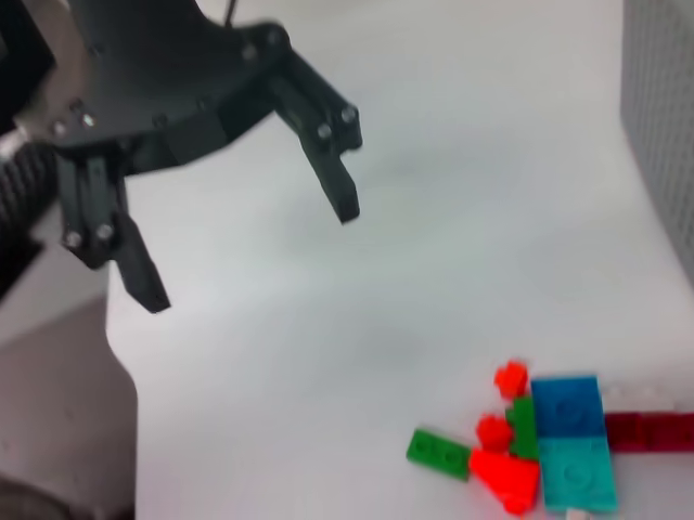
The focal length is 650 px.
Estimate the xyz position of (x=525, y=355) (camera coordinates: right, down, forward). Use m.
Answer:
(0.092, 0.049, 0.353)

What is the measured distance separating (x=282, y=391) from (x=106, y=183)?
0.181 m

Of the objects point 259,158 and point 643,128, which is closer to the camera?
point 643,128

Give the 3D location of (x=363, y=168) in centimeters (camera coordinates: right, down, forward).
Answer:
(0.7, -6.7, 45.9)

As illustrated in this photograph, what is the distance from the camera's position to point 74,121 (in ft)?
0.778

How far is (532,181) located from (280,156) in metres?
0.186

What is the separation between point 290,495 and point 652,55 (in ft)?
0.907

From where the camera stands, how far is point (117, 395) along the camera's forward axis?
0.829m

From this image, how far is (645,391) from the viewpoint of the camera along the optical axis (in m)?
0.324

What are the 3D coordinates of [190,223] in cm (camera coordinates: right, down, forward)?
(-11.8, -3.0, 47.7)

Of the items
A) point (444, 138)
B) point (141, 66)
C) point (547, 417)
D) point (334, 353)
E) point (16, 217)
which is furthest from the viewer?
point (16, 217)

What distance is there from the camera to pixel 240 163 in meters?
0.498

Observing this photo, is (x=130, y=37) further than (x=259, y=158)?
No

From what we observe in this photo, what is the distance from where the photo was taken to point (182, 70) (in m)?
0.239

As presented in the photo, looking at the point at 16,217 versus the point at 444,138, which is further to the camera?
the point at 16,217

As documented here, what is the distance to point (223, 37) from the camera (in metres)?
0.243

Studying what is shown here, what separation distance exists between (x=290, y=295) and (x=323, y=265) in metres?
0.029

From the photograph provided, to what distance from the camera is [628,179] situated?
15.49 inches

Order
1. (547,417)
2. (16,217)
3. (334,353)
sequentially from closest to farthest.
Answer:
(547,417) → (334,353) → (16,217)

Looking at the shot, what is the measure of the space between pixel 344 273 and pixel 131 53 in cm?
20.8

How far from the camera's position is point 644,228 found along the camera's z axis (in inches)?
14.70

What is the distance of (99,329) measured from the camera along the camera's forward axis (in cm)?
79.0

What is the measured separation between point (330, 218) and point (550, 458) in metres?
0.209
